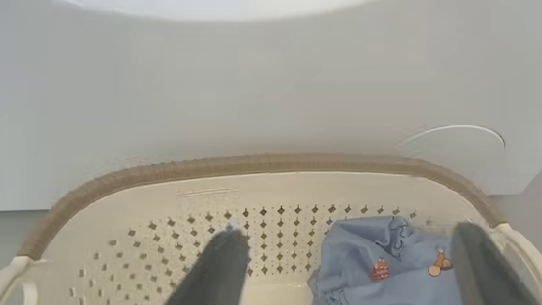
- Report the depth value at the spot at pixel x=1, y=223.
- 17.6 in.
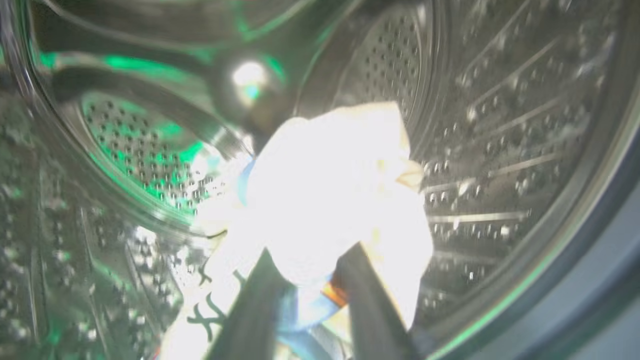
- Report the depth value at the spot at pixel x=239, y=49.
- 10.9 in.
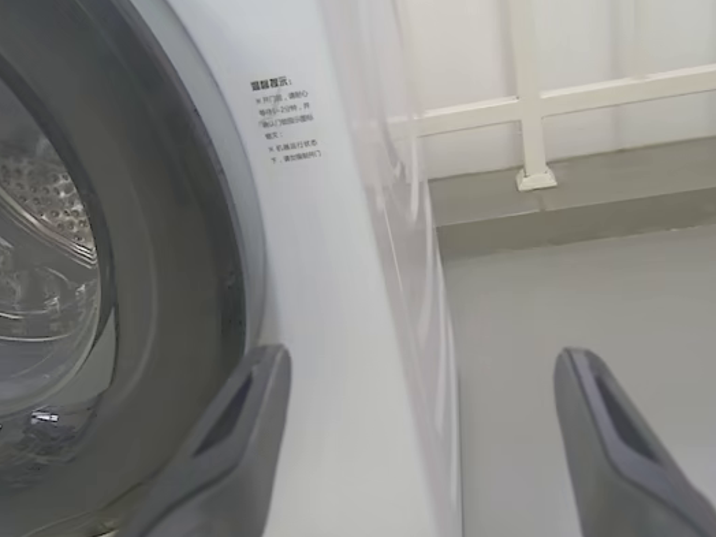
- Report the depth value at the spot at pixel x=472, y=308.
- 43.1 in.
